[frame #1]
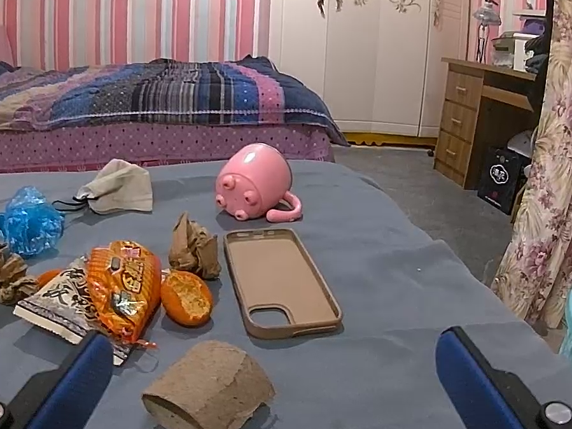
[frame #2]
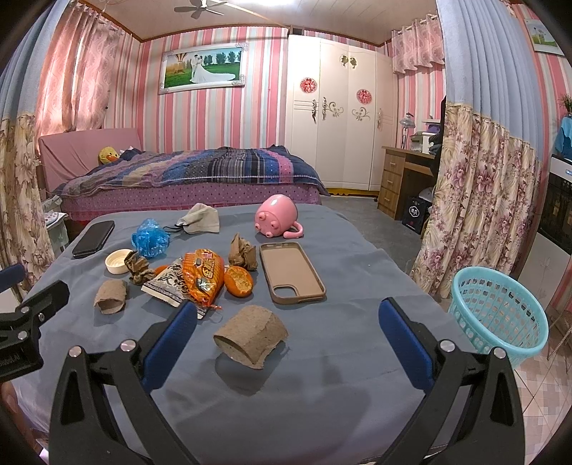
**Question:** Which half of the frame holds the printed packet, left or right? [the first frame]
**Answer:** Left

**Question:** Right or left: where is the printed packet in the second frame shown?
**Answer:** Left

